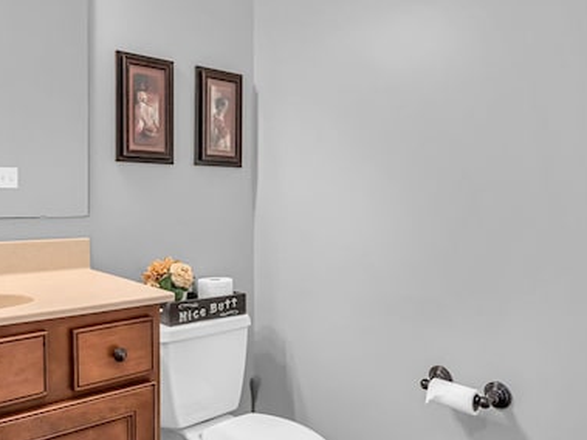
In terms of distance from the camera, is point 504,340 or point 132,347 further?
point 504,340

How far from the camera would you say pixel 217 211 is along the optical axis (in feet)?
6.73

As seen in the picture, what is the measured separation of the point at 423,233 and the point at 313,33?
85cm

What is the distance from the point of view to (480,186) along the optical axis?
1.54 metres

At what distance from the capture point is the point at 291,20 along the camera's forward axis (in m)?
2.02

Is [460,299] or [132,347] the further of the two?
[460,299]

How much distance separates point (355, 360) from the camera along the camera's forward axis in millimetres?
1853

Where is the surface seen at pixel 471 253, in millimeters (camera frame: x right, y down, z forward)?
(494, 94, 1566)

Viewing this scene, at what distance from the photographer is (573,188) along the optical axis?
139 centimetres

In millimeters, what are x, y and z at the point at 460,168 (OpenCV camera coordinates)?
(470, -150, 1580)

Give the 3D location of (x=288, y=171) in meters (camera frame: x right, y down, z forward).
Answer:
(-0.03, -0.19, 2.05)

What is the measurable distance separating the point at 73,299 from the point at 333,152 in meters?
1.09

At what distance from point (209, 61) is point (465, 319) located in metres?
1.29

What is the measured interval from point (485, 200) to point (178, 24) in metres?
1.23

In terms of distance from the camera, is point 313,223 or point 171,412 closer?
point 171,412

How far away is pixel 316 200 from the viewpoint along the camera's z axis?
196 centimetres

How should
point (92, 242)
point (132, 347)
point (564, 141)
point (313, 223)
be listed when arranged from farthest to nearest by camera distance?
point (313, 223) → point (92, 242) → point (564, 141) → point (132, 347)

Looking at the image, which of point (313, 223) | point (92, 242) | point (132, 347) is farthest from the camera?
point (313, 223)

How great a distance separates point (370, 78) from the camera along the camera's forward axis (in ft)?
5.84

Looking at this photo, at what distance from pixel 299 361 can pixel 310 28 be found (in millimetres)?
1272

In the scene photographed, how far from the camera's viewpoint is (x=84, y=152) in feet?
5.35

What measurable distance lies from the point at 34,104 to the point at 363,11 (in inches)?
44.5

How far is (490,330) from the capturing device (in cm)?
153
